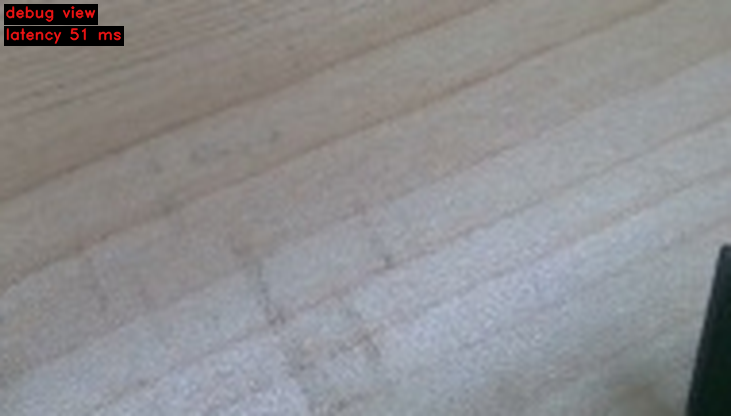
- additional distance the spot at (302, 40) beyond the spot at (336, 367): 2 centimetres
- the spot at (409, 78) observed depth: 12 centimetres
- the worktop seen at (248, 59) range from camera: 12 centimetres
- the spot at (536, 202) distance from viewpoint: 12 centimetres
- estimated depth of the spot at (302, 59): 12 centimetres
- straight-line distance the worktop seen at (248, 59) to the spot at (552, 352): 6 centimetres
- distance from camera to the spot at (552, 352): 11 centimetres
